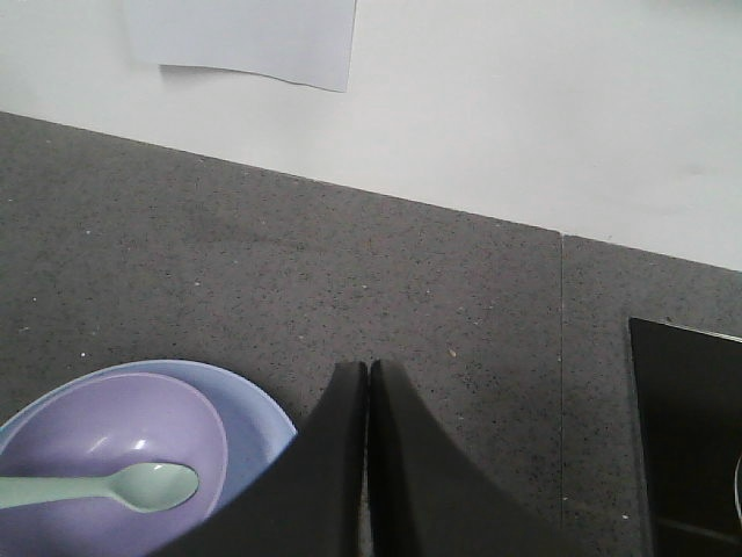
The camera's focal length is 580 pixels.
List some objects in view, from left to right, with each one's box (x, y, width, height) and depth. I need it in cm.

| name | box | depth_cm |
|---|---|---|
| light green spoon | [0, 463, 199, 50] | 36.5 |
| purple bowl | [0, 374, 227, 183] | 39.1 |
| blue plate | [0, 360, 296, 151] | 39.5 |
| white paper sheet | [125, 0, 230, 91] | 53.1 |
| black stove | [631, 319, 111, 238] | 47.4 |

